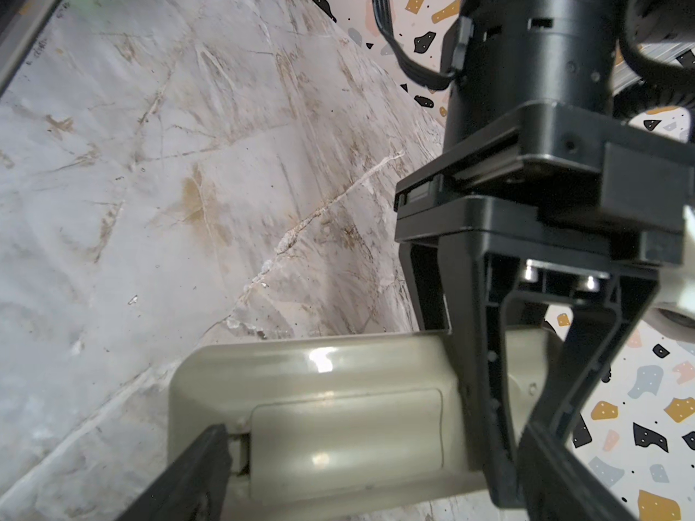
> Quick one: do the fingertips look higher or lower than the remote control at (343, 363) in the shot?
lower
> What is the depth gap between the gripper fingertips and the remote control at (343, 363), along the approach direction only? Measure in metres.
0.020 m
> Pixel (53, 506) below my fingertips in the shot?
yes
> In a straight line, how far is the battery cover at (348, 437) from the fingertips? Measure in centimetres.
1.2 cm
